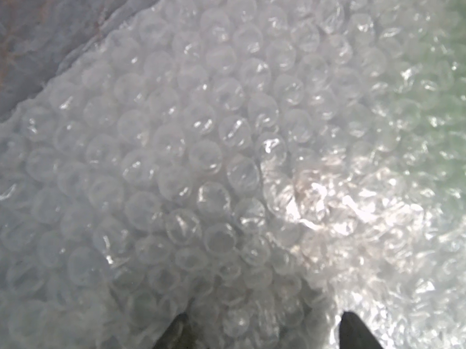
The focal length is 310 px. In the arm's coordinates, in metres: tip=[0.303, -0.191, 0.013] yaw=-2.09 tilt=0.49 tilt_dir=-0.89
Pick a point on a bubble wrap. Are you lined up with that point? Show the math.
Bubble wrap: pixel (328, 140)
Going straight down, the gripper lands at: (262, 313)
Error right in the image ≈ 0.023 m
Error up in the image ≈ 0.053 m
Image right, in the arm's axes = (cos(yaw), sin(yaw)) = (cos(-2.09), sin(-2.09)) = (-0.496, -0.868)
Image up, in the arm's axes = (-sin(yaw), cos(yaw)) = (0.868, -0.496)
Move = error right × image right + error up × image up = 0.023 × (-0.496, -0.868) + 0.053 × (0.868, -0.496) = (0.035, -0.046) m
Goal = tip + move = (0.303, -0.191) + (0.035, -0.046) = (0.338, -0.237) m
Length of the move = √(0.035² + (-0.046)²) = 0.058 m
Lined up (within 0.02 m)? 0.058 ≥ 0.02, so no
